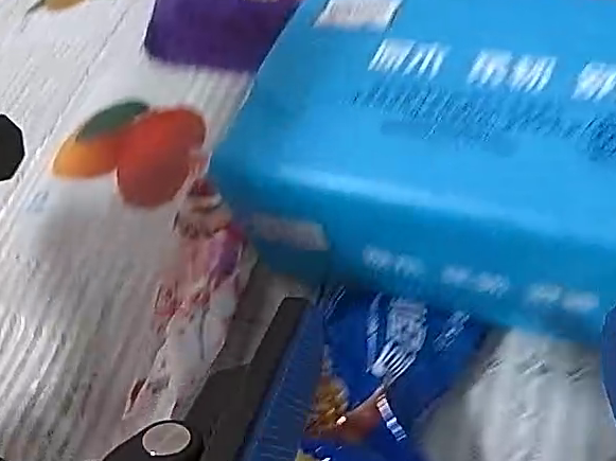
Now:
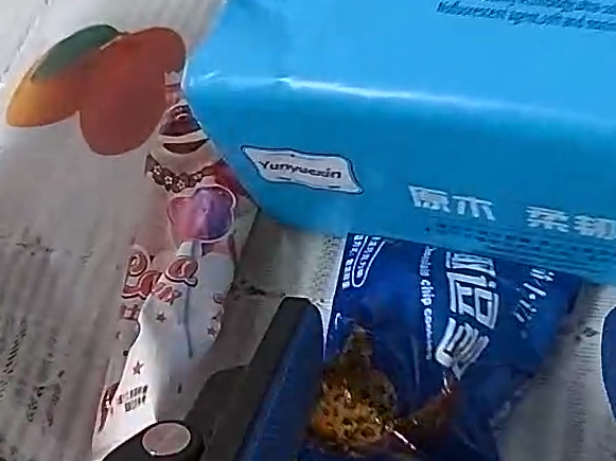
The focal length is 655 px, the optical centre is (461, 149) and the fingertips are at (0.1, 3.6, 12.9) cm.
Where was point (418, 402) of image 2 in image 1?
[359, 401]
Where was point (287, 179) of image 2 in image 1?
[279, 238]
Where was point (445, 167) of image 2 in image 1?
[389, 235]
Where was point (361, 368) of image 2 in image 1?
[324, 374]
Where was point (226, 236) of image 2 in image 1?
[233, 276]
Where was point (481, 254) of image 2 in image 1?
[417, 299]
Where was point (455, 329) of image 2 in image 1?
[388, 352]
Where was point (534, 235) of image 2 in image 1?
[452, 287]
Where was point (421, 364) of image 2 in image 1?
[362, 374]
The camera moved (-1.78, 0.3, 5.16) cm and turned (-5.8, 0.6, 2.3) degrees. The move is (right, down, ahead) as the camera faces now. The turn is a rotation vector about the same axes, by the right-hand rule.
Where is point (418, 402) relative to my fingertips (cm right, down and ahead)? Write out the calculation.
Same point in image 1: (359, 401)
Lens distortion: too large to triangulate
Estimated depth ≈ 11.5 cm
Right of the camera ≈ -0.8 cm
Down from the camera ≈ 4.7 cm
Offset = (right, down, depth) − fingertips = (-0.8, 4.7, 11.5) − (0.1, 3.6, 12.9) = (-0.9, 1.1, -1.4) cm
Between the fingers? yes
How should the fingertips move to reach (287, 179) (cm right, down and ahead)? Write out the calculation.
Same point in image 1: (279, 238)
Lens distortion: too large to triangulate
Estimated depth ≈ 13.4 cm
Right of the camera = (x − centre x) × depth ÷ focal length = (287 − 461) × 13.4 ÷ 655 = -3.6 cm
Down from the camera = (y − centre y) × depth ÷ focal length = (179 − 149) × 13.4 ÷ 655 = 0.6 cm
Offset = (right, down, depth) − fingertips = (-3.6, 0.6, 13.4) − (0.1, 3.6, 12.9) = (-3.7, -3.0, 0.5) cm
Between the fingers? no
